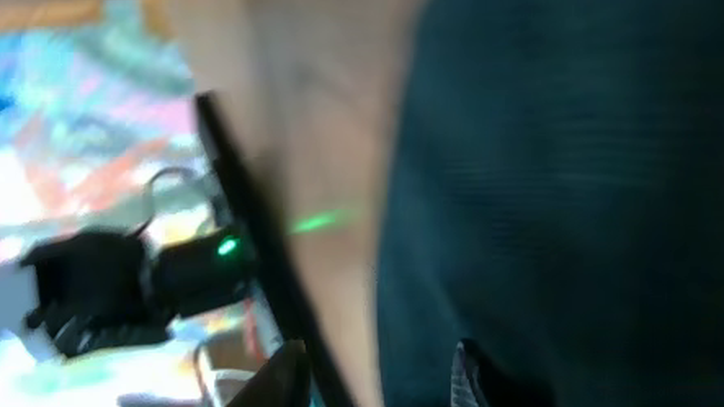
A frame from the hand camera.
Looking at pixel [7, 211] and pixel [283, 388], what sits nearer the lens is pixel [283, 388].
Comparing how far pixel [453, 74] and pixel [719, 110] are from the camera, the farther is pixel [453, 74].
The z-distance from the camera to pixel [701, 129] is 8.6 cm.
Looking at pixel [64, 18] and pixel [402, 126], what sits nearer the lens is pixel [402, 126].
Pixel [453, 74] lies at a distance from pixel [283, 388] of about 10.3 cm.
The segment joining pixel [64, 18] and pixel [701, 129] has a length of 93.2 cm.
